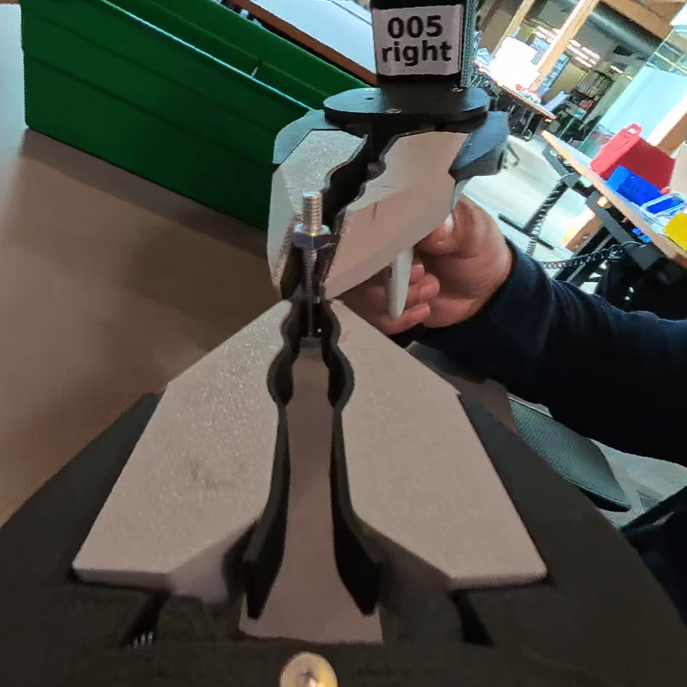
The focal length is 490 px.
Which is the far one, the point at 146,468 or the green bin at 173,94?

Farther: the green bin at 173,94

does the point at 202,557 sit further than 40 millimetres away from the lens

Yep.

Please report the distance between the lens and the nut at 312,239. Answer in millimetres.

Close to 130 millimetres.

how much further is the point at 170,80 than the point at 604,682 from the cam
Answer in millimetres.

Looks like 256 millimetres.

